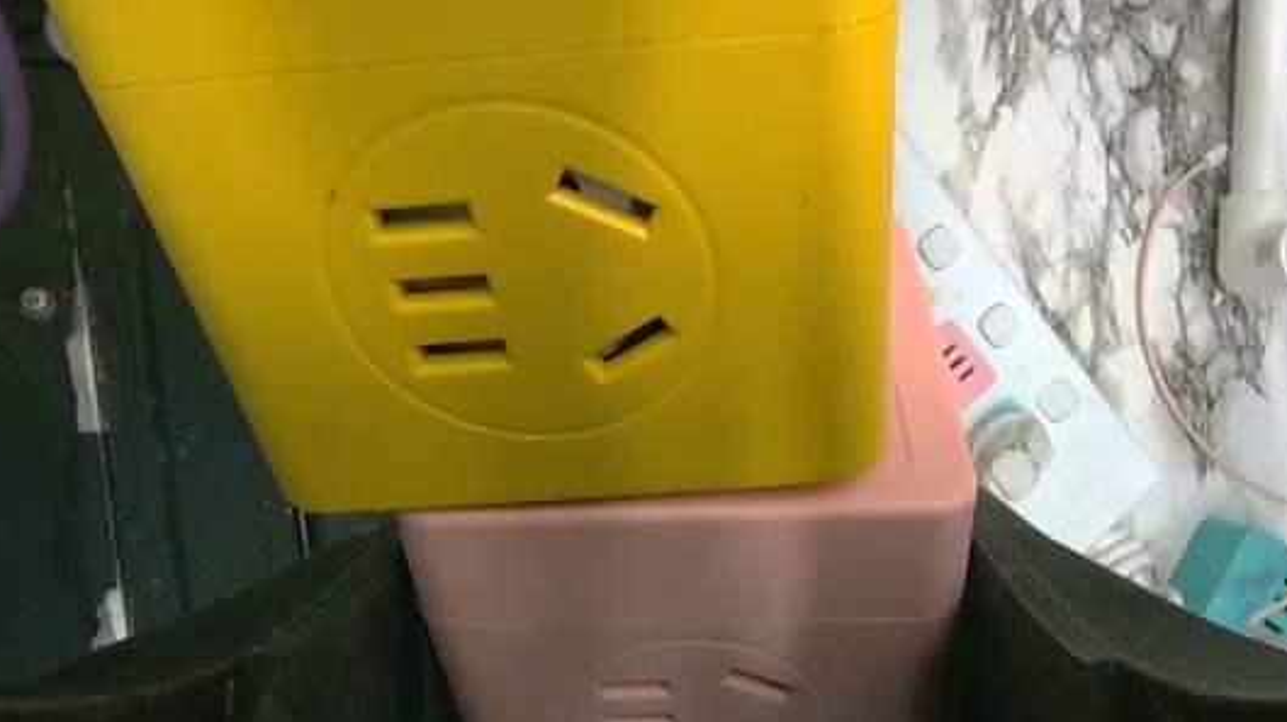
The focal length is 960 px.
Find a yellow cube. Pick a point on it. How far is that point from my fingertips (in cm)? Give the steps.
Where the fingertips would meet: at (707, 476), depth ≈ 14.9 cm
Yellow cube: at (487, 64), depth ≈ 6.6 cm
Forward = object depth - fingertip depth = 6.6 - 14.9 = -8.3 cm
Right of the fingertips ≈ -1.2 cm
Down from the fingertips ≈ -3.9 cm
Straight-line distance = sqrt(forward^2 + right^2 + down^2) = sqrt((-8.3)^2 + (-1.2)^2 + (-3.9)^2) = 9.2 cm
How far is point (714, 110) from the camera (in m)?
0.068
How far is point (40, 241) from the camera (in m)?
0.342
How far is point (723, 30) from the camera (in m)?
0.065
